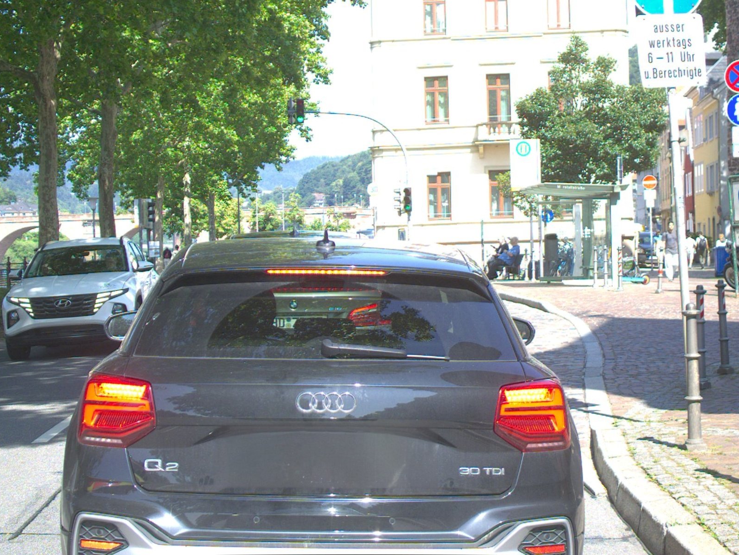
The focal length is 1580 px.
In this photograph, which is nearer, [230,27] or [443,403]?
[443,403]

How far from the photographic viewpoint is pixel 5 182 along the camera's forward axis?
52.1 metres

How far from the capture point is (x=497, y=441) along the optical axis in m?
4.90

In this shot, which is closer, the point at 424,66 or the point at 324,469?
the point at 324,469

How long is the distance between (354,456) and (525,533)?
0.58m

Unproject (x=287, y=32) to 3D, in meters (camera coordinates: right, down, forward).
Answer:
(-2.20, -6.57, 42.67)

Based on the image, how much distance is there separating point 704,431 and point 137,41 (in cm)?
2459

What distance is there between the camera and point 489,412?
5.14 meters

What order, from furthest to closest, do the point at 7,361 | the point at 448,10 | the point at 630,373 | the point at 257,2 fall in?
the point at 448,10, the point at 257,2, the point at 7,361, the point at 630,373

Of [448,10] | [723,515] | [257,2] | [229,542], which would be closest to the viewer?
[229,542]

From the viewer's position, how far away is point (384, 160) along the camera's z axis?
68925mm

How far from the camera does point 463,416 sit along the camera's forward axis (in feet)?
16.5

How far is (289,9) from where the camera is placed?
37434 millimetres

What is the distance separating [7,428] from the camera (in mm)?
13061

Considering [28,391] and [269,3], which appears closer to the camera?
[28,391]

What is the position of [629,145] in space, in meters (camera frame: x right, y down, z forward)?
(7.06, -3.55, 43.05)

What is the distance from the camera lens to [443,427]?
192 inches

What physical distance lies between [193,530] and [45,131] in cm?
4498

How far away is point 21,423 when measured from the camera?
13.3 metres

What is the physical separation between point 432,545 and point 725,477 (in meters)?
4.28

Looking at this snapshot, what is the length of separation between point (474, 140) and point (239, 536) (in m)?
64.5

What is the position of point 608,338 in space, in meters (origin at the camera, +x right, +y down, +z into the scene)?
(3.18, 0.80, 21.15)

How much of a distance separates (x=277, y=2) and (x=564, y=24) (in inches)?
1389
